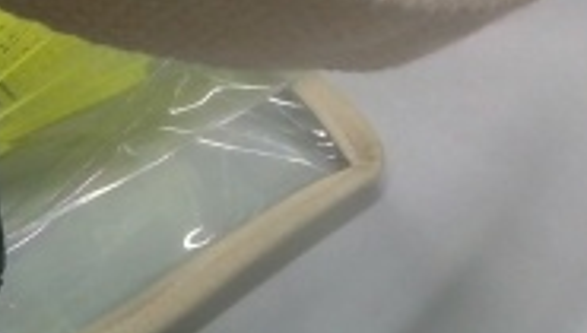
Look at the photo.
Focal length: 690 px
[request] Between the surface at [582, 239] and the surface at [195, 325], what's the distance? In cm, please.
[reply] 11.2 cm
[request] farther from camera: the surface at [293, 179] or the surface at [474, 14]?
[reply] the surface at [293, 179]
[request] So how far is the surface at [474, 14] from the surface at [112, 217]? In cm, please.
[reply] 12.2 cm
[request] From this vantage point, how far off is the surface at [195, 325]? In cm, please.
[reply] 16.3 cm
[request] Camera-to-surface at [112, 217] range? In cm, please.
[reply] 17.4 cm
